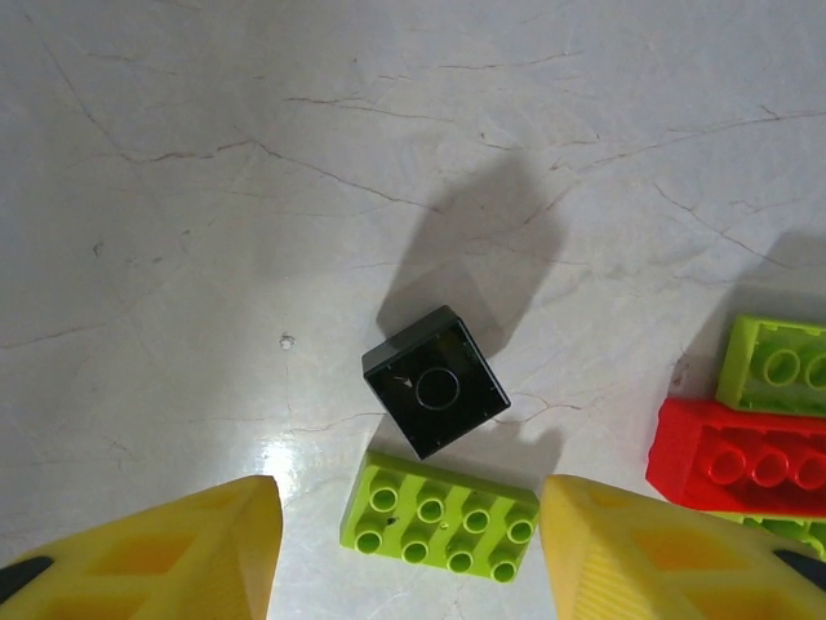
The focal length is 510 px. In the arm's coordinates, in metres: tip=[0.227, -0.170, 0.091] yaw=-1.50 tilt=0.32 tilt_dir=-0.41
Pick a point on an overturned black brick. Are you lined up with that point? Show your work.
Overturned black brick: pixel (435, 380)
Where the gripper would land: (380, 406)
Offset right in the picture ≈ 0.017 m
Offset up in the picture ≈ 0.007 m
Picture right, in the arm's axes = (cos(yaw), sin(yaw)) = (cos(-1.50), sin(-1.50)) = (0.071, -0.997)
Picture up, in the arm's axes = (-sin(yaw), cos(yaw)) = (0.997, 0.071)
Move = offset right × picture right + offset up × picture up = 0.017 × (0.071, -0.997) + 0.007 × (0.997, 0.071) = (0.008, -0.016) m
New position = tip + move = (0.227, -0.170) + (0.008, -0.016) = (0.235, -0.186) m
Length of the move = √(0.008² + (-0.016)²) = 0.018 m
Lined up (within 0.02 m)? 0.018 < 0.02, so yes
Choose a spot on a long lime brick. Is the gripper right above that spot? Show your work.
Long lime brick: pixel (442, 532)
Where the gripper would land: (380, 406)
Offset right in the picture ≈ 0.021 m
Offset up in the picture ≈ -0.051 m
Picture right, in the arm's axes = (cos(yaw), sin(yaw)) = (cos(-1.50), sin(-1.50)) = (0.071, -0.997)
Picture up, in the arm's axes = (-sin(yaw), cos(yaw)) = (0.997, 0.071)
Move = offset right × picture right + offset up × picture up = 0.021 × (0.071, -0.997) + (-0.051) × (0.997, 0.071) = (-0.049, -0.025) m
New position = tip + move = (0.227, -0.170) + (-0.049, -0.025) = (0.178, -0.195) m
Length of the move = √((-0.049)² + (-0.025)²) = 0.055 m
Lined up (within 0.02 m)? 0.055 ≥ 0.02, so no
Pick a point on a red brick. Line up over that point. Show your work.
Red brick: pixel (731, 459)
Where the gripper would land: (380, 406)
Offset right in the picture ≈ 0.115 m
Offset up in the picture ≈ -0.026 m
Picture right, in the arm's axes = (cos(yaw), sin(yaw)) = (cos(-1.50), sin(-1.50)) = (0.071, -0.997)
Picture up, in the arm's axes = (-sin(yaw), cos(yaw)) = (0.997, 0.071)
Move = offset right × picture right + offset up × picture up = 0.115 × (0.071, -0.997) + (-0.026) × (0.997, 0.071) = (-0.018, -0.117) m
New position = tip + move = (0.227, -0.170) + (-0.018, -0.117) = (0.209, -0.287) m
Length of the move = √((-0.018)² + (-0.117)²) = 0.118 m
Already lined up (within 0.02 m)? 0.118 ≥ 0.02, so no
